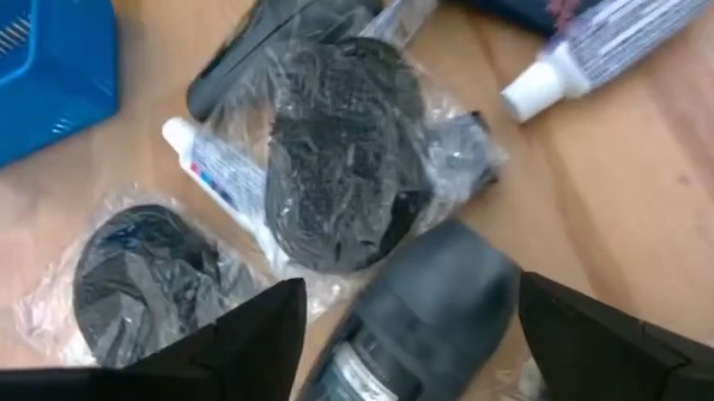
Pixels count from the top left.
sideways offset of the dark grey oval deodorant stick at (416, 338) from fingertips (millimetres): right by 4
in-plane offset from the tool axis to the white tube at (622, 29) (millimetres): right by 82, up by 73
the dark grey oval deodorant stick at (416, 338) forward separation from fingertips along the approach axis (millimetres): 8
